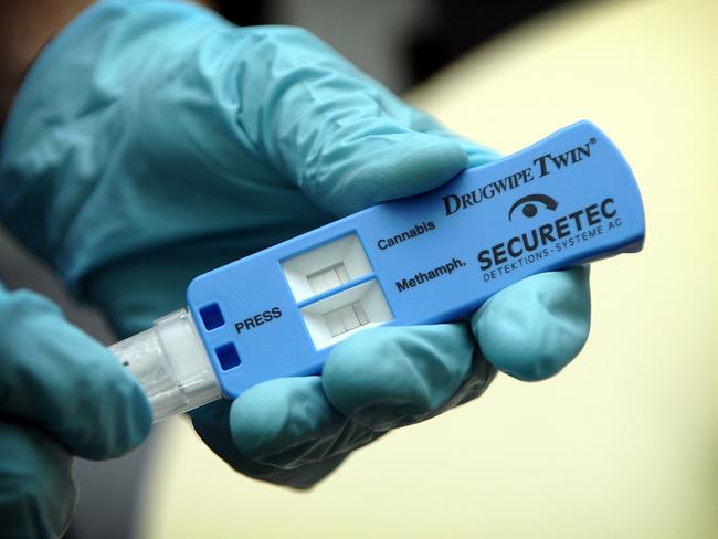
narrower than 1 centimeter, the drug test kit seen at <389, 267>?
no
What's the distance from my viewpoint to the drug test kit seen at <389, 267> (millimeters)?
253 millimeters
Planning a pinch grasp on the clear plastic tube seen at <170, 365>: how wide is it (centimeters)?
2 centimeters
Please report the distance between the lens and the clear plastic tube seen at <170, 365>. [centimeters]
26 centimeters
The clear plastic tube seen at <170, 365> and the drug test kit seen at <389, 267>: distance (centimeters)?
5 centimeters
